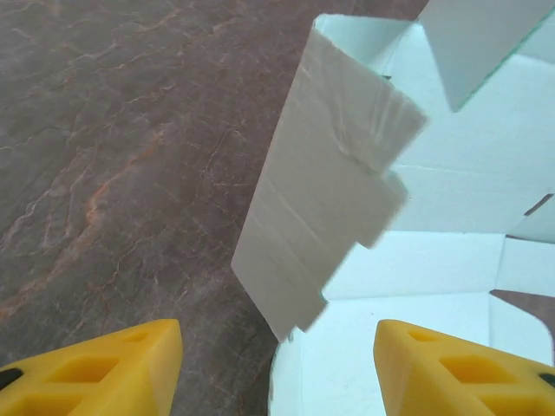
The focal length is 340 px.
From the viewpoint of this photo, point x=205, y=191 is 25.5 cm away.
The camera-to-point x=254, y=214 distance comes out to 12.0 cm.
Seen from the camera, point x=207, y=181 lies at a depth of 25.9 cm.
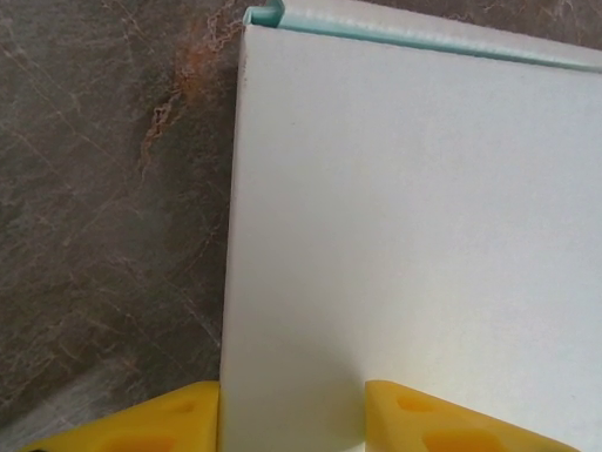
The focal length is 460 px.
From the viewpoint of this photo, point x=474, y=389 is 11.1 cm away.
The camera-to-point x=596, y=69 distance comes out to 11.9 cm.
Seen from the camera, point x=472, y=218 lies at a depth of 10.7 cm.
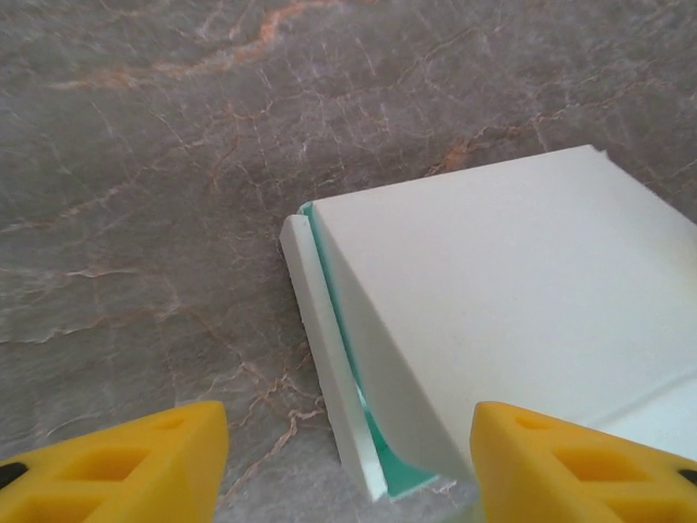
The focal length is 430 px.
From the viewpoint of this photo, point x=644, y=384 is 12.3 cm away.
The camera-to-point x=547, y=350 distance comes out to 12.6 cm.
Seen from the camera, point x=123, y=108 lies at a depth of 18.0 cm.
